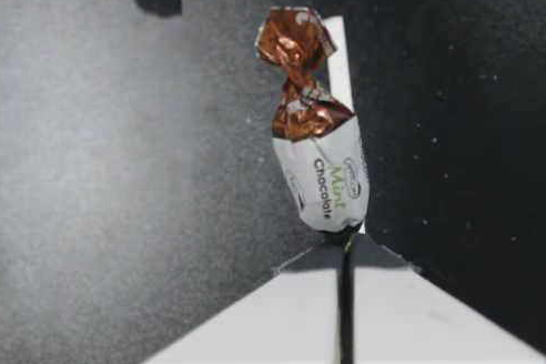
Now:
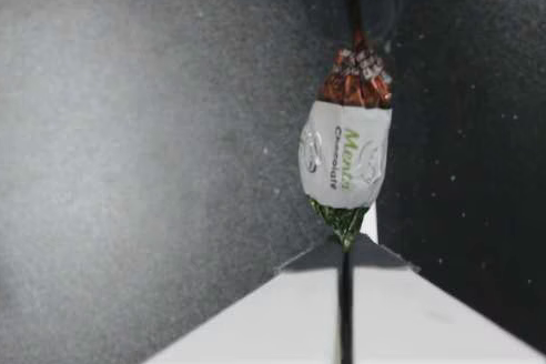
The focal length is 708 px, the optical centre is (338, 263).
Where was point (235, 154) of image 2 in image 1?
[219, 124]
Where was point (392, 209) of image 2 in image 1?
[376, 174]
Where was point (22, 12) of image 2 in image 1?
out of view
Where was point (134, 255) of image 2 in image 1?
[124, 228]
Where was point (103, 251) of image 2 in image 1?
[93, 225]
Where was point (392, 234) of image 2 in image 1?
[376, 199]
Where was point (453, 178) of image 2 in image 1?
[434, 140]
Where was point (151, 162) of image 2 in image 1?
[136, 135]
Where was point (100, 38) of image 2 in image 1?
[79, 12]
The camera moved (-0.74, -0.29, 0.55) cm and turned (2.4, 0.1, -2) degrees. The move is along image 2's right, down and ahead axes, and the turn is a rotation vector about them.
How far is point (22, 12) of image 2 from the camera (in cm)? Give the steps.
Match in image 1: out of view, so can't triangulate
Depth by eye ≈ 36.1 cm
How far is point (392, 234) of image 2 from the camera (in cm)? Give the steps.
Match in image 1: (376, 199)
Lens distortion: small
With the camera's turn undone = (376, 199) rotated by (-2.4, -0.1, 2) degrees = (376, 230)
Disparity in x = 376 − 392 = -16 px
Pixels from centre = 376 − 338 = 38 px
Depth = (focal length × move right − pixels from centre × move ahead) ÷ disparity = (708 × (-0.74) − 38 × 0.55) ÷ (-16) = (-523.92 − 20.9) ÷ (-16) = -544.82 ÷ (-16) = 34.1 cm
